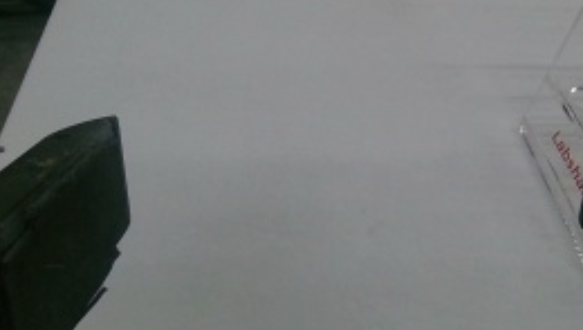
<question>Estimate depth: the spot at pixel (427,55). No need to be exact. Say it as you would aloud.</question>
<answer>Two hundred sixty millimetres</answer>
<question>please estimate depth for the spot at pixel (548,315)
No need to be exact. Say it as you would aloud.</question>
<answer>One hundred seventy-three millimetres</answer>
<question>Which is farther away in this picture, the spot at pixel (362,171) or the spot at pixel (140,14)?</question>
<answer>The spot at pixel (140,14)</answer>
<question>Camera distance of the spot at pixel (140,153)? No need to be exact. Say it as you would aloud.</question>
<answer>Two hundred nine millimetres</answer>
